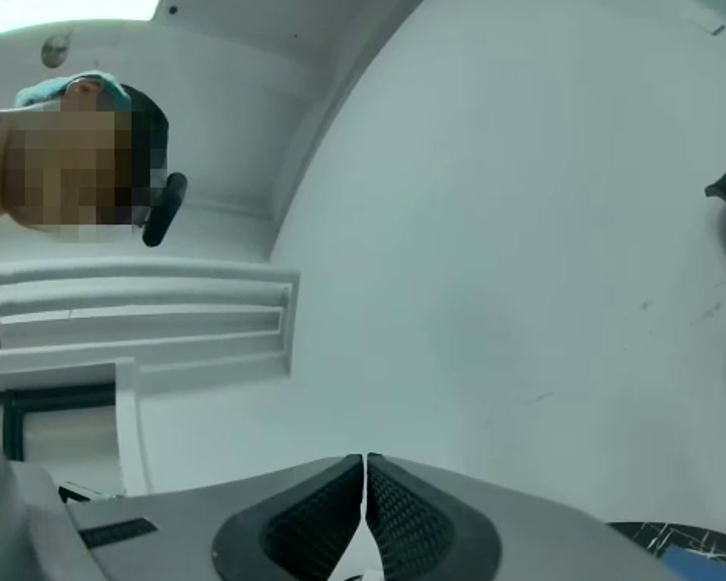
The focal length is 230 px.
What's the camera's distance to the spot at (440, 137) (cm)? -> 68.0 centimeters
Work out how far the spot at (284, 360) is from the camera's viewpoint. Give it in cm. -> 149.1 centimeters
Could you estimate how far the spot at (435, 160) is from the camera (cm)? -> 68.9 centimeters
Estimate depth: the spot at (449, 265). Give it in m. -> 0.631 meters
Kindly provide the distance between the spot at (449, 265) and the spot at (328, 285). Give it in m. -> 0.619 meters
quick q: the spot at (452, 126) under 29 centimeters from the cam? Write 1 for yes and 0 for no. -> 0
